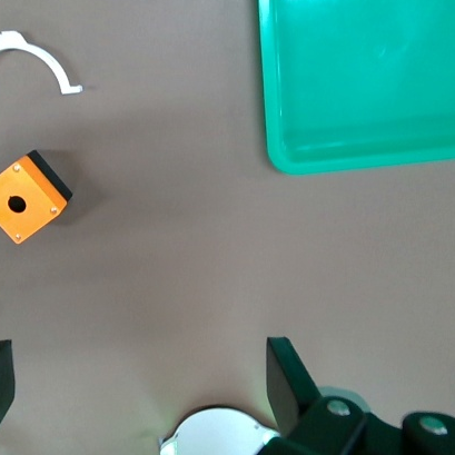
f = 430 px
What's the left-right separation from the fingertips to the green tray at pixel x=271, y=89? -> About 5.1 inches to the right.
How far ahead of the fingertips, along the gripper's axis, is the green tray? -> Something like 13.1 inches.
